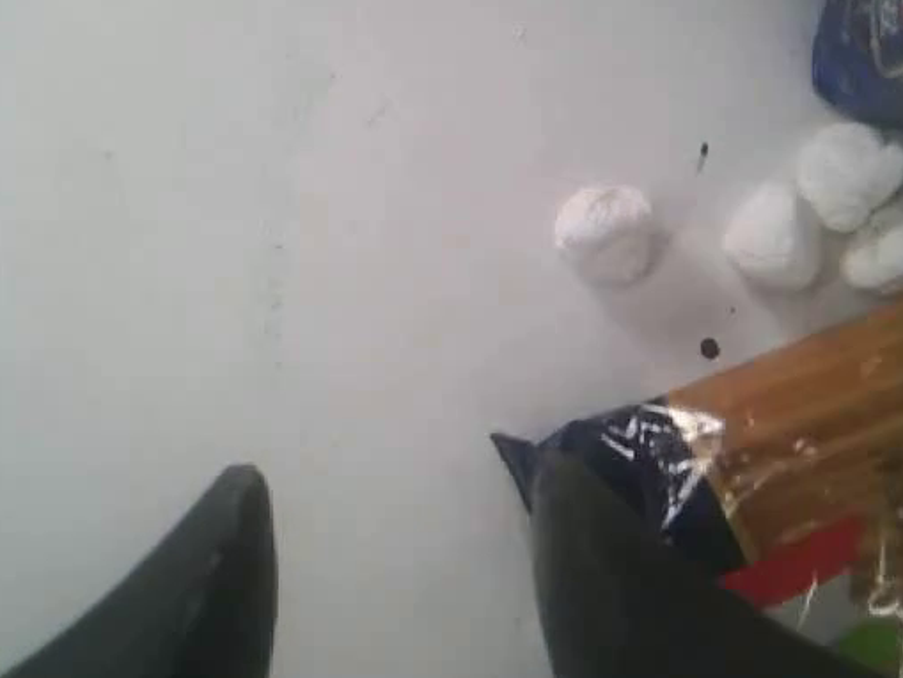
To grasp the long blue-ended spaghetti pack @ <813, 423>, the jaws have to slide right.
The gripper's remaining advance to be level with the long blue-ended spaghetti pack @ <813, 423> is 53 millimetres.
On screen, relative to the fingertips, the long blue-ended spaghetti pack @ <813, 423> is higher.
